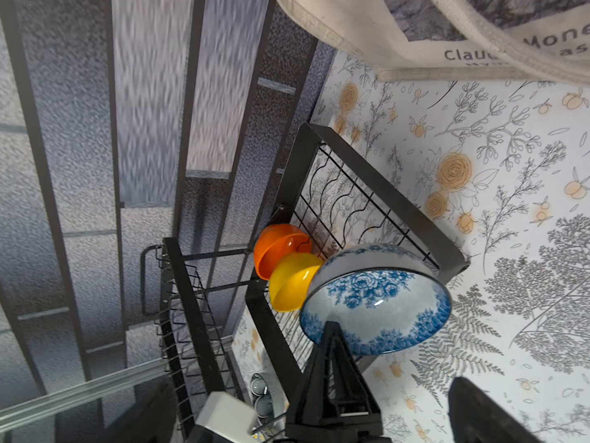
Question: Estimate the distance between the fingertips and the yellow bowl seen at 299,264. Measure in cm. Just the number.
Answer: 32.9

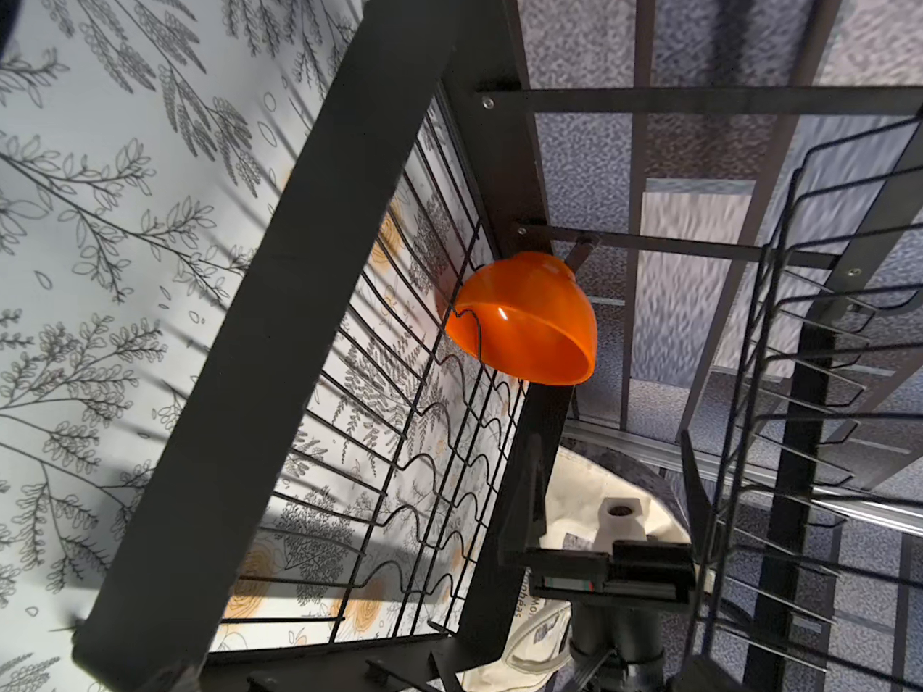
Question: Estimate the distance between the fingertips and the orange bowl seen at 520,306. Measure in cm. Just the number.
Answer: 23.4

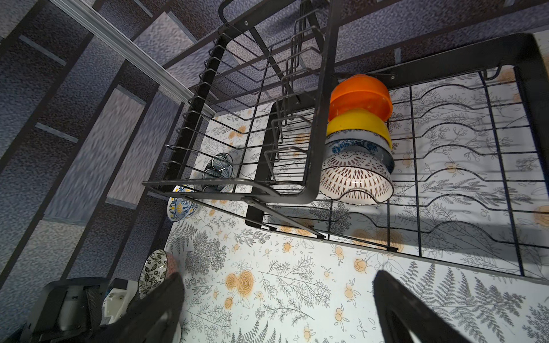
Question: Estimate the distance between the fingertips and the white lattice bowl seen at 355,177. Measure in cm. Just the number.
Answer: 28.4

